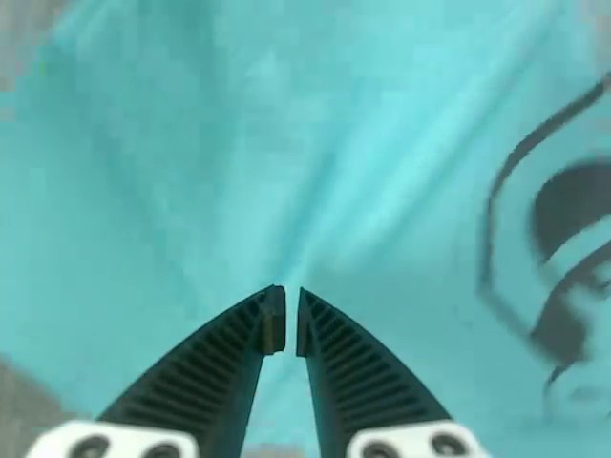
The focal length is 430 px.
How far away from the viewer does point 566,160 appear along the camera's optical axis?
13.8 cm

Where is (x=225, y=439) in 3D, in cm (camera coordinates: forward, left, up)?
(8.3, 1.7, -4.1)

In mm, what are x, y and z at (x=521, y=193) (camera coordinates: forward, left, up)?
(142, -68, 12)

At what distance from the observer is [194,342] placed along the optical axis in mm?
102

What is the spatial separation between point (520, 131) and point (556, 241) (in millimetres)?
41

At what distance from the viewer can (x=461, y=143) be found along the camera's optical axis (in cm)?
13.8

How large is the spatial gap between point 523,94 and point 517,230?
44 millimetres

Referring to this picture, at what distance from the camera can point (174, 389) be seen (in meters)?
0.088

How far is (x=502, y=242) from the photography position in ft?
0.482

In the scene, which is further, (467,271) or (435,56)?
(467,271)

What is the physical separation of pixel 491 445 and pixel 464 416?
19 millimetres

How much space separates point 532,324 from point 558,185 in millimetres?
51

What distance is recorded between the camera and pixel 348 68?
0.426 feet

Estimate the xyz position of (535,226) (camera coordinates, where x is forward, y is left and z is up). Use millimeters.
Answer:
(145, -74, 1)

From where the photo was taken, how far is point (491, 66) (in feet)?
0.419

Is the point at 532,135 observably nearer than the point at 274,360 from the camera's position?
Yes

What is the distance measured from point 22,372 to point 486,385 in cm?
17.0

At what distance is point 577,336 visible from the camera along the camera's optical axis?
0.520 ft

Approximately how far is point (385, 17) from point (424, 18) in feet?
0.036

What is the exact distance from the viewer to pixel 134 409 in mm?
82
